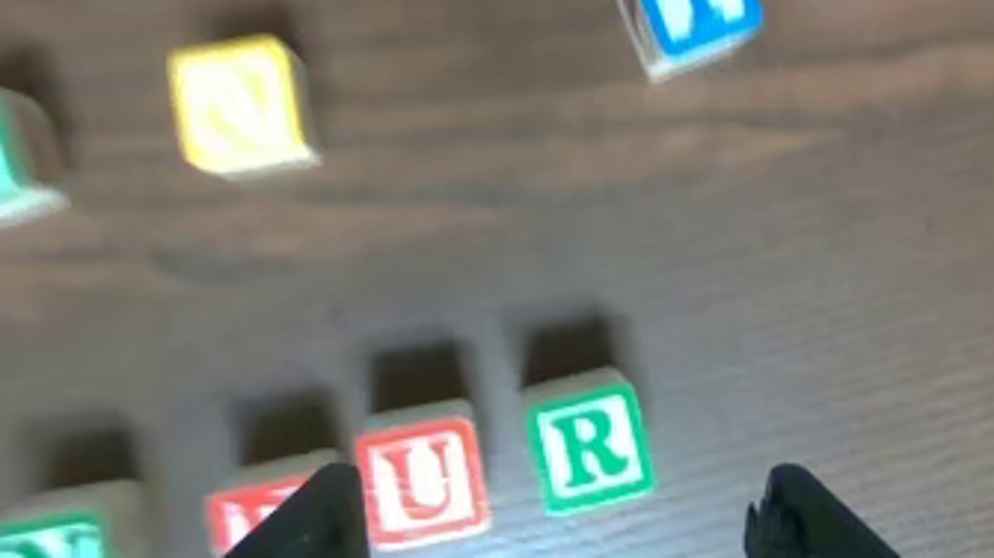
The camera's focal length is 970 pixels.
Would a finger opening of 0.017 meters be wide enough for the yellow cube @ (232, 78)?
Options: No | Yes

No

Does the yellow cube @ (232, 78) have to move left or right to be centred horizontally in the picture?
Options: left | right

right

